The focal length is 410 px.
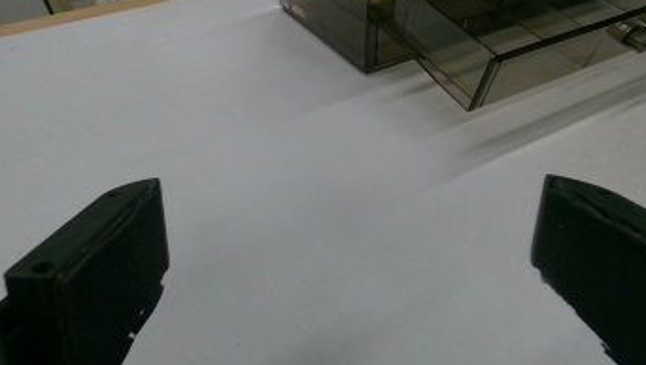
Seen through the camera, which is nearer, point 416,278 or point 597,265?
point 597,265

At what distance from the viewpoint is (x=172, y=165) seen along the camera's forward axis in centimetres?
20.7

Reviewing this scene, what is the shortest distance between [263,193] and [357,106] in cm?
8.4

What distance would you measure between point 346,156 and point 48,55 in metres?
0.251

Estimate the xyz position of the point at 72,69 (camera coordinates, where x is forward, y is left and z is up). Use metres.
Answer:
(0.283, 0.180, 0.081)

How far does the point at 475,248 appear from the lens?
0.550ft

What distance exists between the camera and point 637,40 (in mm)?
214

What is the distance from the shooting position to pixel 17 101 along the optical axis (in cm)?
25.4

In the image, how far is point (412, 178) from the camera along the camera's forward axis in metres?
0.197

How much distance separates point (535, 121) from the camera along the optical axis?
225 mm

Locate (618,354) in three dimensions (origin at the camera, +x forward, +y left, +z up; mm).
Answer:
(73, -51, -30)

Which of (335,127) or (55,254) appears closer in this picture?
(55,254)

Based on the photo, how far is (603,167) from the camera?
7.85 inches

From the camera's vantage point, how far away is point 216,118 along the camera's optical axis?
0.236 metres

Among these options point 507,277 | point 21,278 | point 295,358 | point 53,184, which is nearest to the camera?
point 21,278

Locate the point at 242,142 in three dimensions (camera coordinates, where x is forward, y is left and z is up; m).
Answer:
(0.219, 0.043, 0.021)

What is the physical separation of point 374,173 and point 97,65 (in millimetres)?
221

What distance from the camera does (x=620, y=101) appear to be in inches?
9.33

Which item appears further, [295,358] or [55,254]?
[295,358]

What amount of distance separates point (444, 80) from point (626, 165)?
94mm

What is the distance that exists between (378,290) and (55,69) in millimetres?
277

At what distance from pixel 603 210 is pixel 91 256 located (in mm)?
87

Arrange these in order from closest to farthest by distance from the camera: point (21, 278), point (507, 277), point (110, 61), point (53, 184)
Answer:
point (21, 278), point (507, 277), point (53, 184), point (110, 61)
